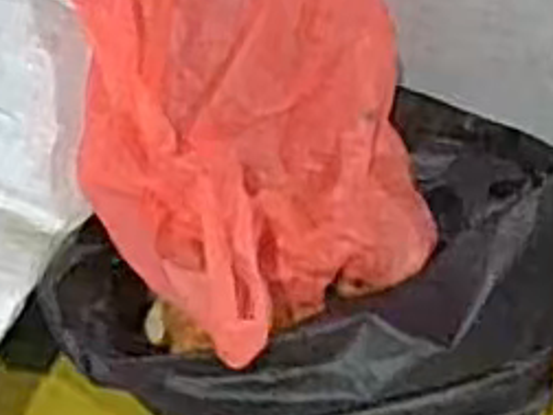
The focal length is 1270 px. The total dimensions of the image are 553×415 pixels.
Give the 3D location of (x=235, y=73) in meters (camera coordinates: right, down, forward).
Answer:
(-0.021, -0.068, 0.648)

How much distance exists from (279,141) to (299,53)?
4.6 centimetres

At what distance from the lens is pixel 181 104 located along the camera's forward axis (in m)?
0.659

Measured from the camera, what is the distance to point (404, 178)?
0.642 meters

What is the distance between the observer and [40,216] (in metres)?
0.657

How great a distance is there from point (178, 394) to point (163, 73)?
0.167 metres

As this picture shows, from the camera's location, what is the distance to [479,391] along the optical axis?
0.627m

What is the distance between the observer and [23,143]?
66.9 centimetres

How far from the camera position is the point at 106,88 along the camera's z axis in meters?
0.625

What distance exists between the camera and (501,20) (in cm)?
67.1

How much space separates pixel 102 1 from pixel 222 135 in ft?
0.297

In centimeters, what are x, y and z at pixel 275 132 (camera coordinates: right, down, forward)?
(-0.1, -3.8, 64.4)

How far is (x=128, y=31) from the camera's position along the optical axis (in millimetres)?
627

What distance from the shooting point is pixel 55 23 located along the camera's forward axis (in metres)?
0.693

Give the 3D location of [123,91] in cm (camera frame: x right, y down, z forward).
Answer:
(-7.6, -5.8, 62.6)
